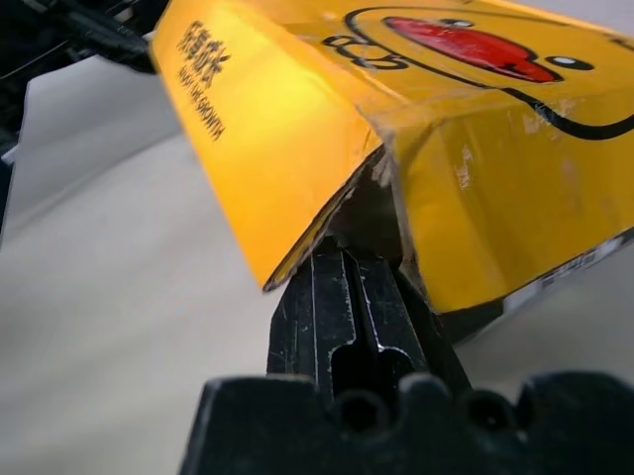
From this vantage point, how far off is pixel <433, 291>?
Answer:
About 7.2 cm.
Let me know the depth of pixel <443, 188>.
Answer:
About 6.9 cm.
How far away from the viewer does pixel <346, 188> sit?
Answer:
About 7.3 cm.
Could you estimate how far pixel <468, 230> is from the camera?
Answer:
About 7.1 cm.
Find the depth of pixel <562, 193>.
Answer:
About 8.2 cm.
Please verify whether the lens is less than 14 cm from pixel <381, 102>. Write 1 for yes and 0 for no.
Answer:
1
